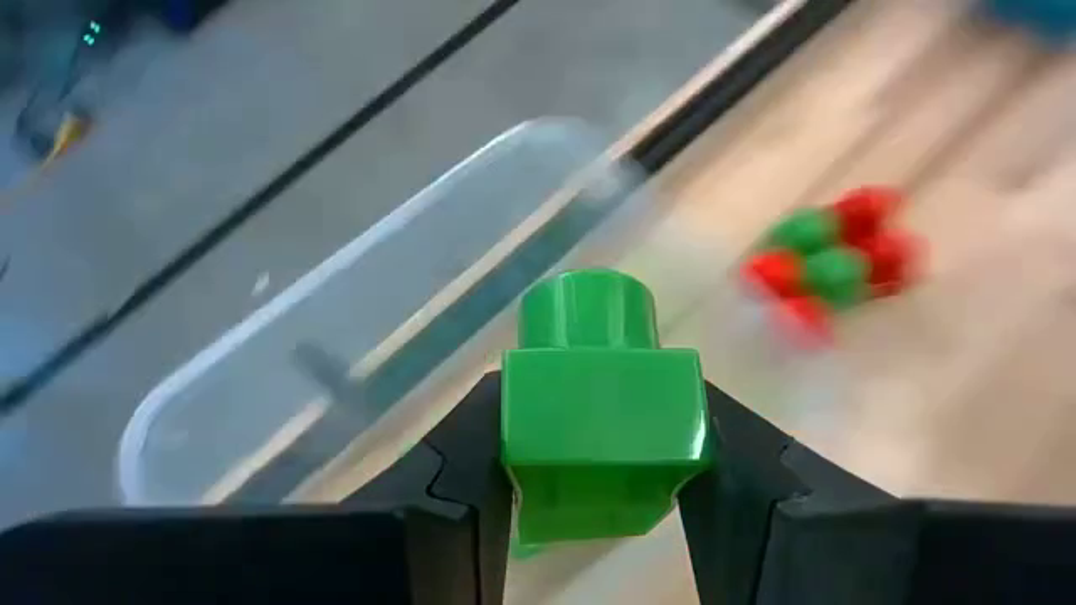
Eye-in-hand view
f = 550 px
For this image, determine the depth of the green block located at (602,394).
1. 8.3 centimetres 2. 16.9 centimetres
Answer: 1. 8.3 centimetres
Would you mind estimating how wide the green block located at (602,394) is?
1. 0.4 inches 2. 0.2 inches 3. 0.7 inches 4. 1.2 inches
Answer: 4. 1.2 inches
